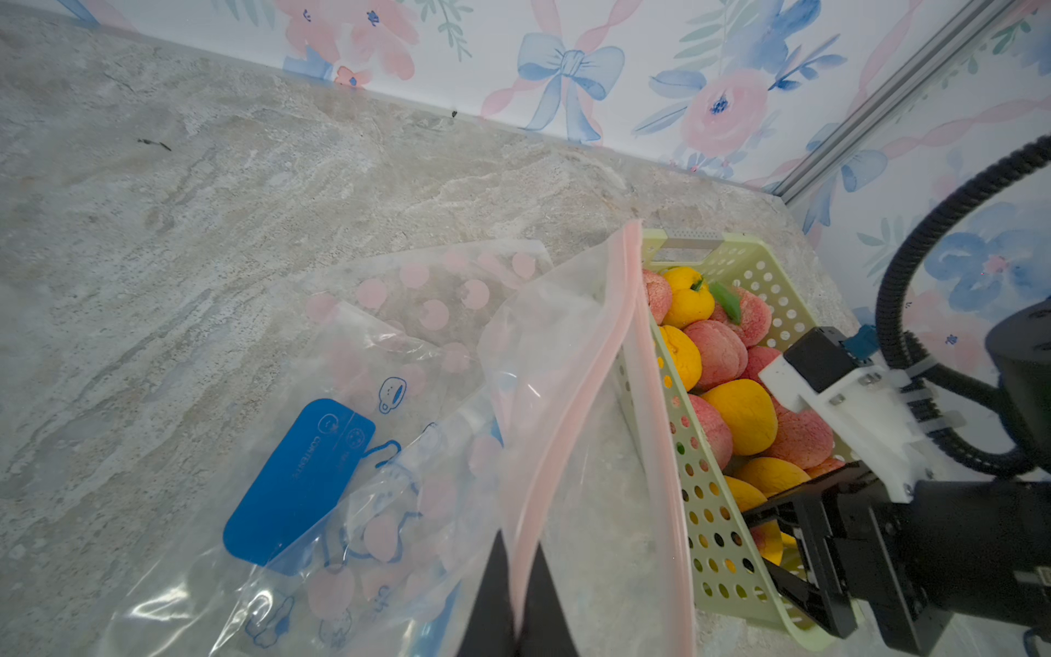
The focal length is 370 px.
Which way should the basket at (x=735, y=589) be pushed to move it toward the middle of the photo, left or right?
left

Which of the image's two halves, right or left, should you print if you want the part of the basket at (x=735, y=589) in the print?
right

